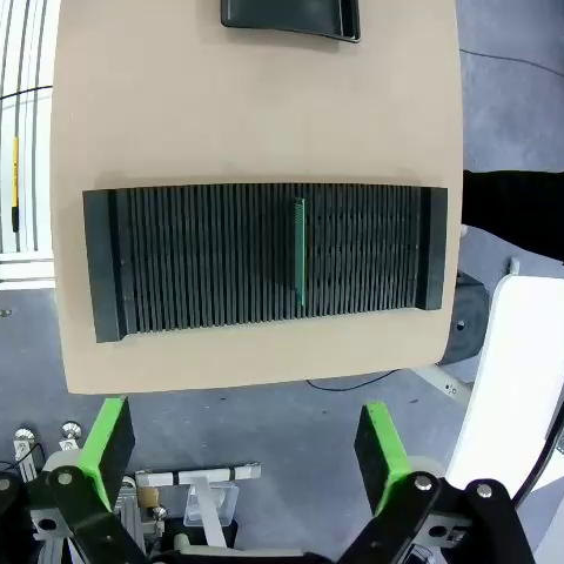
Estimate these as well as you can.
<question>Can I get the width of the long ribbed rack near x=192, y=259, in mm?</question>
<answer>Maybe 179 mm.</answer>
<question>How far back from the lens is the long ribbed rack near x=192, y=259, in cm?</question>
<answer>Maybe 50.6 cm.</answer>
